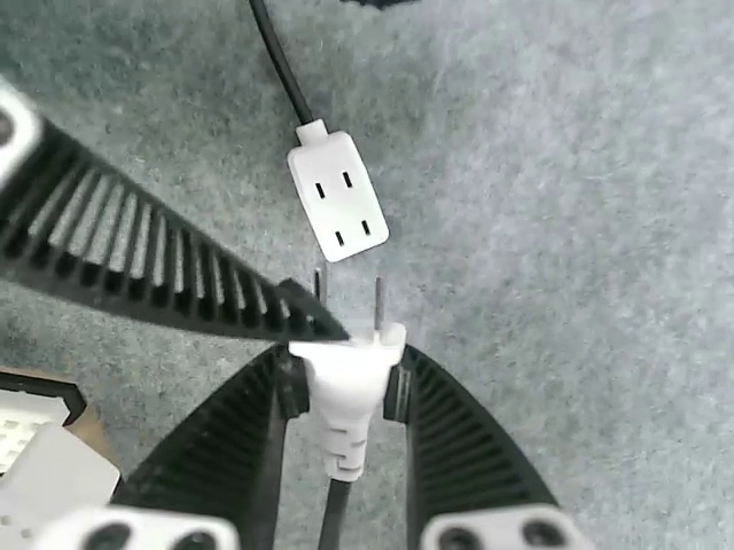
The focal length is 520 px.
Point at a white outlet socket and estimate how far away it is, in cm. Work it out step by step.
Position in the image: (336, 199)
Opposite edges: (308, 123), (360, 251)
Apparent span = √((360 − 308)² + (251 − 123)²) = 138 px
True span ≈ 5.7 cm
Distance from the camera = focal length × true span ÷ apparent span = 520 × 5.7 ÷ 138 = 21.5 cm
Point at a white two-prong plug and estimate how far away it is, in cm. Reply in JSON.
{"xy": [341, 397], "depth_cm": 11.4}
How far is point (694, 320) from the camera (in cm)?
28.0
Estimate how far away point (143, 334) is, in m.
0.24
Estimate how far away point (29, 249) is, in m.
0.08
